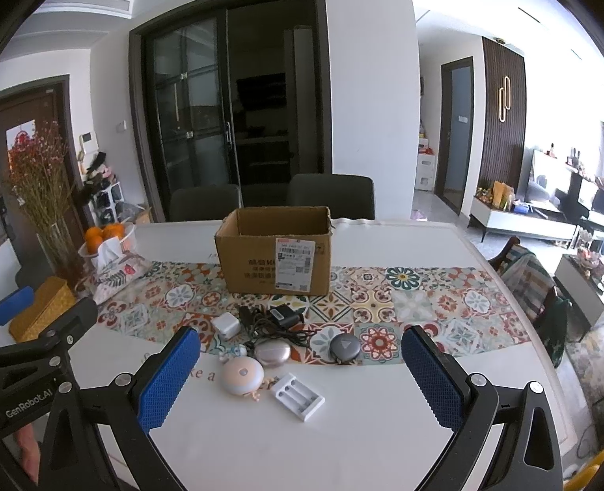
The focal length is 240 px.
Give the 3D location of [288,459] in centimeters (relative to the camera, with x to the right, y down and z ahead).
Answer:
(-1.8, 29.0, 23.6)

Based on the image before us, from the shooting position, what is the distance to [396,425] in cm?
26.7

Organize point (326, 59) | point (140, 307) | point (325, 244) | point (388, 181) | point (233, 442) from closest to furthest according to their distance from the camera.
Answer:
1. point (233, 442)
2. point (325, 244)
3. point (140, 307)
4. point (326, 59)
5. point (388, 181)

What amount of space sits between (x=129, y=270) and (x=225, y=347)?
40.9 cm

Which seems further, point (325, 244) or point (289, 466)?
point (325, 244)

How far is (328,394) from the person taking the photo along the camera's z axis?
327 mm

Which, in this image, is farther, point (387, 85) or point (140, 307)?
point (387, 85)

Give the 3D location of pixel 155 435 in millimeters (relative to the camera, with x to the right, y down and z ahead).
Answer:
(-235, 298, 243)

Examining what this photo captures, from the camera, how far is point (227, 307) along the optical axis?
509mm

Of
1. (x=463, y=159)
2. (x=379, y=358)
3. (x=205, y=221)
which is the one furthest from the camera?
(x=463, y=159)

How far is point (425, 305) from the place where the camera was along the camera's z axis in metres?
0.48

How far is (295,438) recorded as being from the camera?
0.27m

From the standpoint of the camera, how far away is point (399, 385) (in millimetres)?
328

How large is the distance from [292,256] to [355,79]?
138.7cm

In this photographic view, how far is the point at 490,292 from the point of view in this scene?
48.8 cm

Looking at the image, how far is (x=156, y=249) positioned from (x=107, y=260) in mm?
220

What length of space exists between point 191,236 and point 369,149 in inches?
49.22

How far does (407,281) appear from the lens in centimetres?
55.6

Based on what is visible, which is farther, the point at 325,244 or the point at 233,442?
the point at 325,244

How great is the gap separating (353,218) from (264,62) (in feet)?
5.19

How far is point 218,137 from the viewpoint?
166.3cm

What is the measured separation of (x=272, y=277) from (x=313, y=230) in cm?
16.7

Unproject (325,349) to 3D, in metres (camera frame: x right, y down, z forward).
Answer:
(0.043, 0.186, 0.407)
